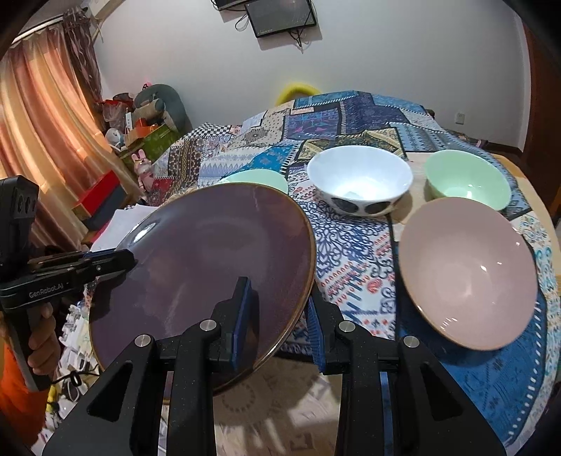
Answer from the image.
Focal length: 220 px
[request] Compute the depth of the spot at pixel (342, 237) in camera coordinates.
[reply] ~23.5 centimeters
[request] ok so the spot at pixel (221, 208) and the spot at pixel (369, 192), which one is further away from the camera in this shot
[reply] the spot at pixel (369, 192)
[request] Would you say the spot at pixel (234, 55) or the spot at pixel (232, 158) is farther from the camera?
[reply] the spot at pixel (234, 55)
